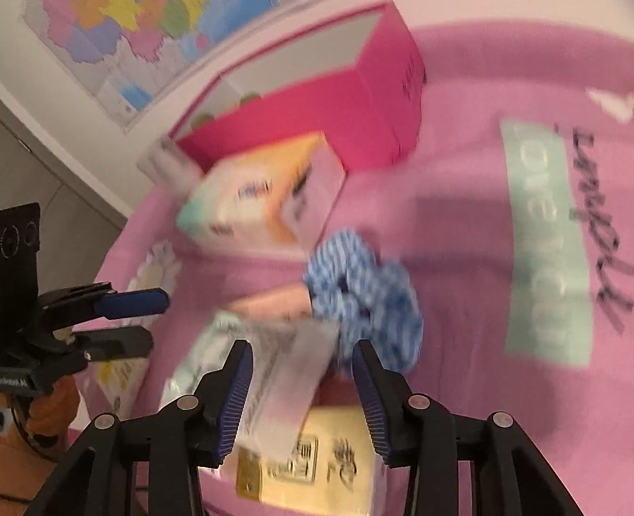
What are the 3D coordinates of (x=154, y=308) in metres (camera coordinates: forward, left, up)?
(0.174, 0.110, -0.033)

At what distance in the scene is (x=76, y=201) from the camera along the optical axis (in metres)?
1.071

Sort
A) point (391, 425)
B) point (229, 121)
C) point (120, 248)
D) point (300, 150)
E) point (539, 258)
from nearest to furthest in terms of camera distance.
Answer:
1. point (391, 425)
2. point (539, 258)
3. point (300, 150)
4. point (229, 121)
5. point (120, 248)

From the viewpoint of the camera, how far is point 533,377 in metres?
0.096

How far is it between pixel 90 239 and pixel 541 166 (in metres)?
1.649

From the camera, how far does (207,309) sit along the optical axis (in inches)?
9.20

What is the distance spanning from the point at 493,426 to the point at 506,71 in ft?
1.090

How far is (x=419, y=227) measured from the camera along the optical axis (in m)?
0.175

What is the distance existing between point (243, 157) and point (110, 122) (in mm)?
790

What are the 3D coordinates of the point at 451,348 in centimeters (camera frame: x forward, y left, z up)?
(12.6, -6.6, -4.3)

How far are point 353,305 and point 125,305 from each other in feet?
0.501

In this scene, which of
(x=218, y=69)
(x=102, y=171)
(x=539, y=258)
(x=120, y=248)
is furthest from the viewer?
(x=102, y=171)

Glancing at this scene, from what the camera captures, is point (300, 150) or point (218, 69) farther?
point (218, 69)

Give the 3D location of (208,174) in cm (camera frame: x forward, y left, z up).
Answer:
(25.5, 10.2, 8.1)

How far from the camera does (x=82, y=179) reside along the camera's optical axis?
42.51 inches

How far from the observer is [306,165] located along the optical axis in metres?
0.194

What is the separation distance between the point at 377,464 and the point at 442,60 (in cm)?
36.0

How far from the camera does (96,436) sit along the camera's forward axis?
0.050 m

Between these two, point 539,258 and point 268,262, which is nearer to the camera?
point 539,258

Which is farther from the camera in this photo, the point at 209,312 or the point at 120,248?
the point at 120,248

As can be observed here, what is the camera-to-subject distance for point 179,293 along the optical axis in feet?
0.892

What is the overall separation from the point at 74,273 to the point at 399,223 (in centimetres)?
155.8

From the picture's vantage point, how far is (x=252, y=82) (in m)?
0.371
